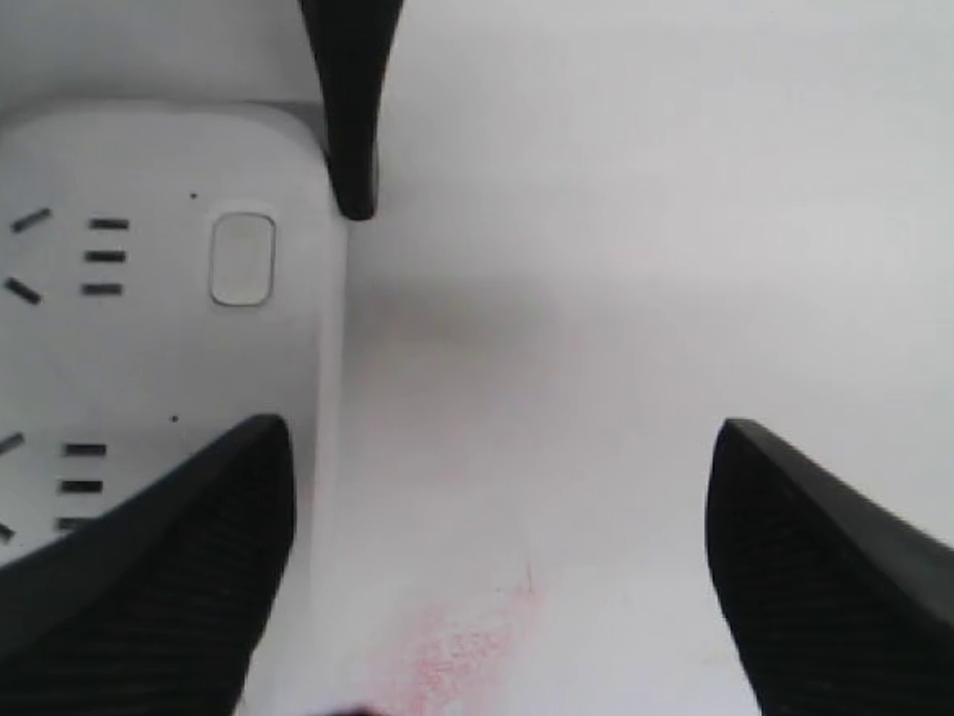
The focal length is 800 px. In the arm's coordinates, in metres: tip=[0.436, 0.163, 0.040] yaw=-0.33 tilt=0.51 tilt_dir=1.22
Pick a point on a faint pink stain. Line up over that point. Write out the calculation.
Faint pink stain: at (459, 645)
Going straight down, the gripper lands at: (488, 483)
Gap right in the image ≈ -0.005 m
Gap up in the image ≈ -0.034 m
Image right, in the arm's axes = (cos(yaw), sin(yaw)) = (cos(-0.33), sin(-0.33)) = (0.946, -0.324)
Image up, in the arm's axes = (-sin(yaw), cos(yaw)) = (0.324, 0.946)
Move = gap right * image right + gap up * image up = -0.005 * (0.946, -0.324) + (-0.034) * (0.324, 0.946) = (-0.016, -0.031) m
Goal = tip + move = (0.436, 0.163) + (-0.016, -0.031) = (0.420, 0.132) m
Length of the move = sqrt((-0.016)^2 + (-0.031)^2) = 0.035 m
Already lined up (within 0.02 m)? 0.035 >= 0.02, so no
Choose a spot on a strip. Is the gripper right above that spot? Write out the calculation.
Strip: at (149, 341)
Going straight down, the gripper lands at: (488, 483)
Gap right in the image ≈ -0.063 m
Gap up in the image ≈ 0.027 m
Image right, in the arm's axes = (cos(yaw), sin(yaw)) = (cos(-0.33), sin(-0.33)) = (0.946, -0.324)
Image up, in the arm's axes = (-sin(yaw), cos(yaw)) = (0.324, 0.946)
Move = gap right * image right + gap up * image up = -0.063 * (0.946, -0.324) + 0.027 * (0.324, 0.946) = (-0.051, 0.046) m
Goal = tip + move = (0.436, 0.163) + (-0.051, 0.046) = (0.385, 0.209) m
Length of the move = sqrt((-0.051)^2 + 0.046^2) = 0.069 m
Lined up (within 0.02 m)? 0.069 >= 0.02, so no
